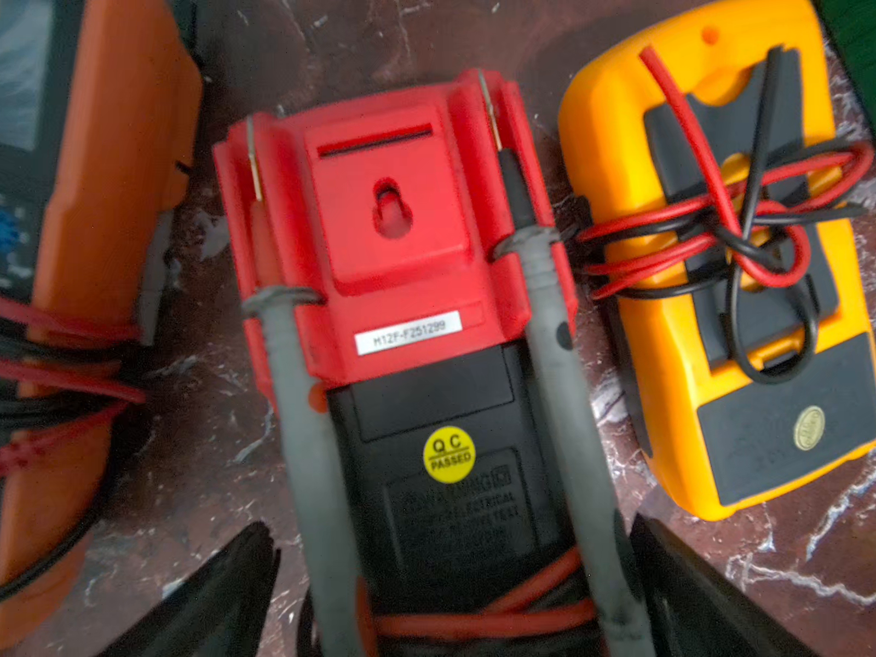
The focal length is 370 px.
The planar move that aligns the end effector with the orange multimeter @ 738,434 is 9cm to the right and 1cm up.
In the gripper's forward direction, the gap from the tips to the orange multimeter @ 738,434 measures 2cm.
